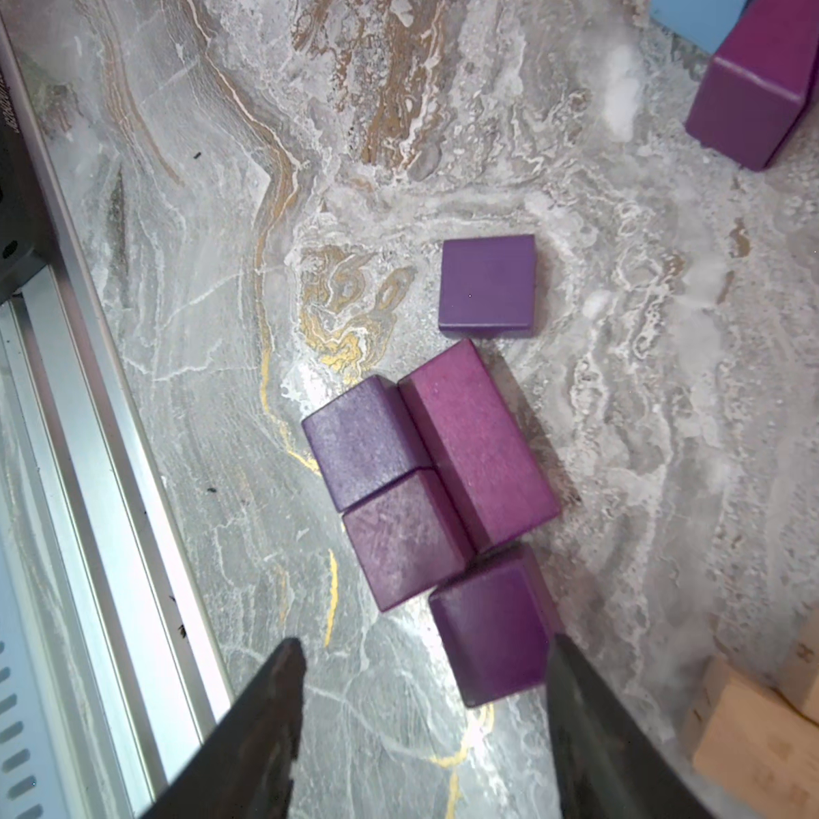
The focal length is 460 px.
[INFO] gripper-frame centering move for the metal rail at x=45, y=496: 17.5 cm to the left, 4.5 cm down
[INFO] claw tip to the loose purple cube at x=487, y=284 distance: 10.5 cm
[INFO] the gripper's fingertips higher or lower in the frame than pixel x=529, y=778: higher
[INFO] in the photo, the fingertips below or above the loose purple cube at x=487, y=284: below
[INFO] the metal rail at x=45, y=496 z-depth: 21.4 cm
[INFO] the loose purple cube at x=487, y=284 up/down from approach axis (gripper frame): 5.2 cm up
